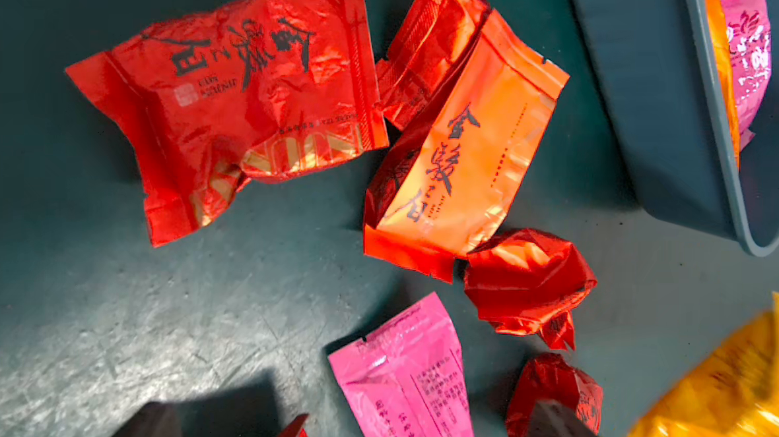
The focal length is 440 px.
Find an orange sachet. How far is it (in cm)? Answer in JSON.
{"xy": [443, 188], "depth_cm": 17.4}
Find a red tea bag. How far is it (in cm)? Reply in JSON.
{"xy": [240, 95], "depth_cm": 12.9}
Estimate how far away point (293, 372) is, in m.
0.178
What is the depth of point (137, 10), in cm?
13.5
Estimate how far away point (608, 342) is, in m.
0.303
